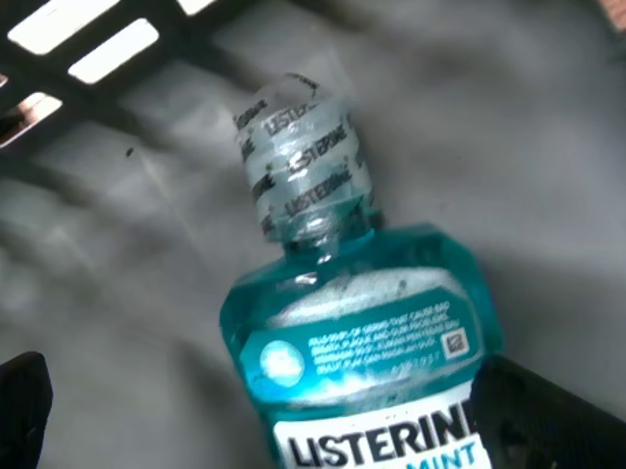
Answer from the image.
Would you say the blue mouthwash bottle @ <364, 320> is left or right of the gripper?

Right.

